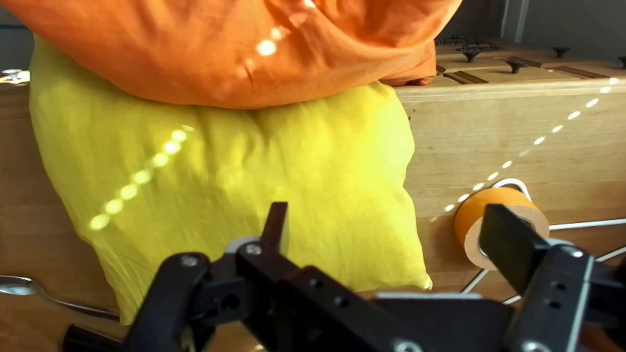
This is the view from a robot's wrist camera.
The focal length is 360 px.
Let me know whether the spot at (252, 54) is farther from the camera than 10 centimetres.
Answer:
yes
What is the Euclidean distance between the spot at (362, 249) and the spot at (548, 125)? Tell me briefly.
Answer:
My estimate is 32.1 centimetres.
Tell me if the spot at (287, 159) is beyond 60 centimetres from the camera.
Answer:
no
